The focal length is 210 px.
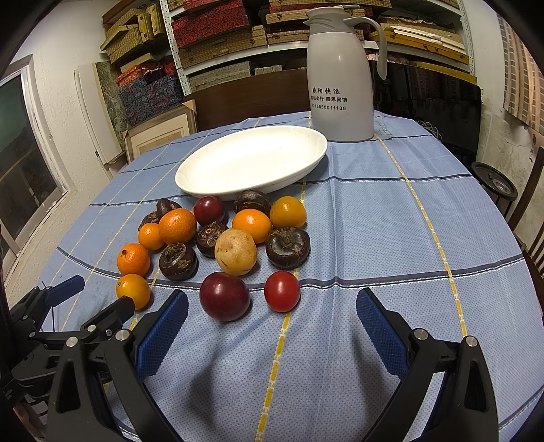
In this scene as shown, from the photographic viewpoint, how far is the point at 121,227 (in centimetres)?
30.6

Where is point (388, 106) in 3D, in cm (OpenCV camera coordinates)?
(117.3, -127.7, 161.4)

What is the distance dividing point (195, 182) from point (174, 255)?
0.17 metres

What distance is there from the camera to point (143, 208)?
1.096 feet

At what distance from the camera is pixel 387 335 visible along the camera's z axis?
0.235ft

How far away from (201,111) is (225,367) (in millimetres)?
1320

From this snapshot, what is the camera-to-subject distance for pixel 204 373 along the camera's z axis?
128 mm

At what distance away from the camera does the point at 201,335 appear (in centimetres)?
15.4

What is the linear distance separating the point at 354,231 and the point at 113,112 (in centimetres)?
177.7

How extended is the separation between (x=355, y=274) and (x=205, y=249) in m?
0.15

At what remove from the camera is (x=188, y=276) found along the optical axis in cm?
19.9

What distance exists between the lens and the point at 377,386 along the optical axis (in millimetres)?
100

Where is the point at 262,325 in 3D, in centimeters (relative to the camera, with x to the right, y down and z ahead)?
(-0.8, 7.3, 15.3)

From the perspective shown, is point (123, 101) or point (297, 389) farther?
point (123, 101)

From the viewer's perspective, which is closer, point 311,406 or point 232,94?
point 311,406

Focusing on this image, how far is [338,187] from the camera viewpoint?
267mm

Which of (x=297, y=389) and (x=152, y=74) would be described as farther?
(x=152, y=74)
